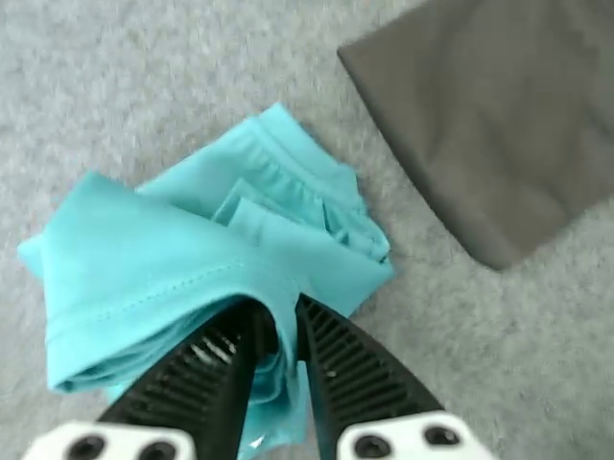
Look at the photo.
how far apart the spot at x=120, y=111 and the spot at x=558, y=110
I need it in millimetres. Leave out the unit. 252
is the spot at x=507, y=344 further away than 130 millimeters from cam Yes
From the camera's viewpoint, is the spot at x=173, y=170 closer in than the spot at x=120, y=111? Yes
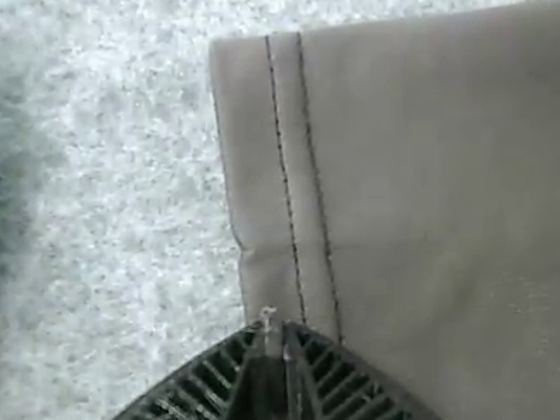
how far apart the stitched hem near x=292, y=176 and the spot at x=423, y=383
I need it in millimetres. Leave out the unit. 48
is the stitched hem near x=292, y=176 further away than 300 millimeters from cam No
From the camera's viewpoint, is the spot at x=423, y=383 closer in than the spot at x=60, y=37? Yes
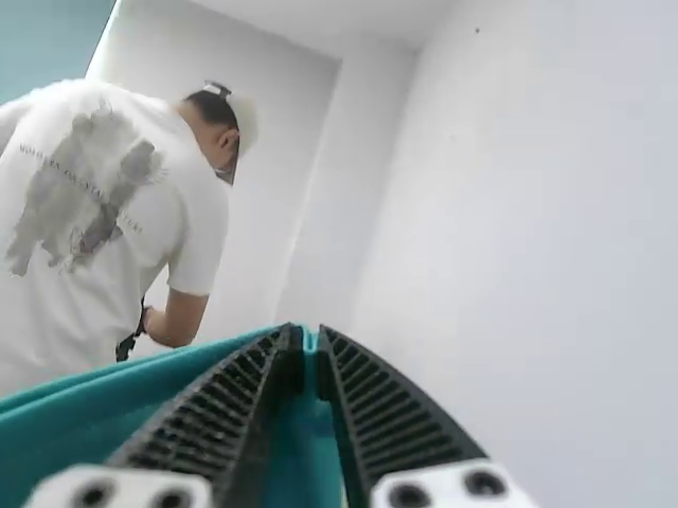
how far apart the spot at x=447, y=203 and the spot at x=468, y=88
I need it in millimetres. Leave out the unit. 256
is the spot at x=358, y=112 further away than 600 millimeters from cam Yes
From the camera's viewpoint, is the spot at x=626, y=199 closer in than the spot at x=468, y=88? Yes
